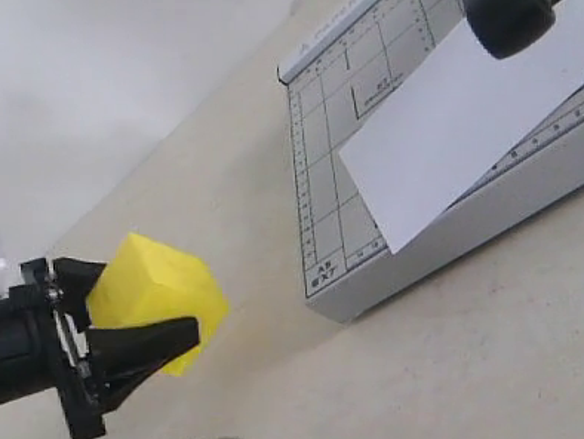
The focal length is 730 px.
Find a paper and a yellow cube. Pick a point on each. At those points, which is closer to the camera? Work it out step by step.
Paper: pixel (469, 106), depth ≈ 37.2 cm
Yellow cube: pixel (153, 284), depth ≈ 42.1 cm
Comparison: 37.2 < 42.1
Closer: paper
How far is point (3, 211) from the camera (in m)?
0.874
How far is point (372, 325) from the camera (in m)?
0.418
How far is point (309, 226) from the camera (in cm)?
44.1
